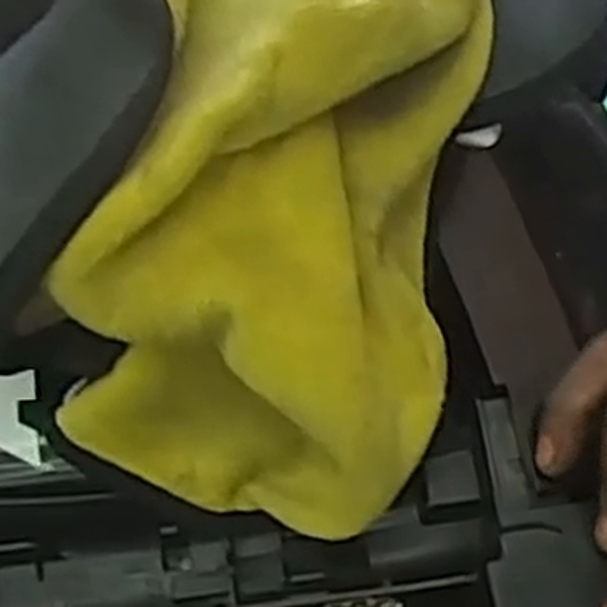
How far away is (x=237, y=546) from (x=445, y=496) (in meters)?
0.071

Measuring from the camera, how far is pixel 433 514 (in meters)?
0.393

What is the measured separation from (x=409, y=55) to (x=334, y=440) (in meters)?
0.116

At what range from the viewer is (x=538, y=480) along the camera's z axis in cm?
36.7

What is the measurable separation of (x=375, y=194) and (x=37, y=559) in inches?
6.45

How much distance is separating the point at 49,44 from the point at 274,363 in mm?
109

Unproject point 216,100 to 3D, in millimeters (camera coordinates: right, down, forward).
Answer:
(-23, -55, 324)

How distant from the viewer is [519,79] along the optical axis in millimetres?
408

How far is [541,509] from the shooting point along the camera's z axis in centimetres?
36.6

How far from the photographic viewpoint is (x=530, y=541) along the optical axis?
362 mm

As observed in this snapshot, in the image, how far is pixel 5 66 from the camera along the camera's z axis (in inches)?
13.21

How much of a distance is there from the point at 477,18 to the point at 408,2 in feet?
0.148

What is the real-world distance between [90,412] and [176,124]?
0.095 m

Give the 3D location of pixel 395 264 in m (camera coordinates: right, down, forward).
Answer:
(0.029, -0.012, 0.370)

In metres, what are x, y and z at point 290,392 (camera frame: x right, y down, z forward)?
(-0.003, 0.025, 0.330)

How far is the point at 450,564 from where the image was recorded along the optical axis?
40.7 cm

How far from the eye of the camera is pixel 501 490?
0.374 metres

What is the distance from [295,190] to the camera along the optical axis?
0.337 meters
